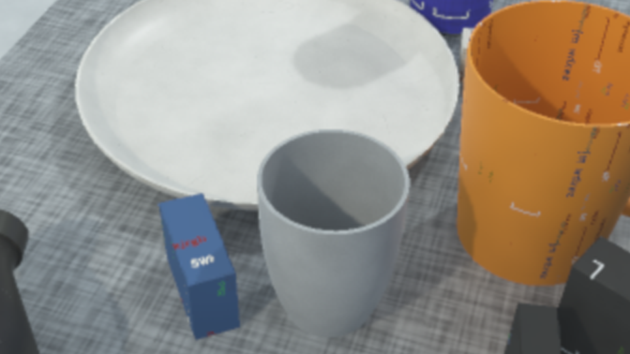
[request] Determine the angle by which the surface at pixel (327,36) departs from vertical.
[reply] ~90 deg
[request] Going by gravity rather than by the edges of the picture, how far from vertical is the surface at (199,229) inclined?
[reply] ~90 deg
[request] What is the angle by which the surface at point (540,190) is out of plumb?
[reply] ~5 deg
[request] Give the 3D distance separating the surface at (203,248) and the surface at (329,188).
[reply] ~6.4cm
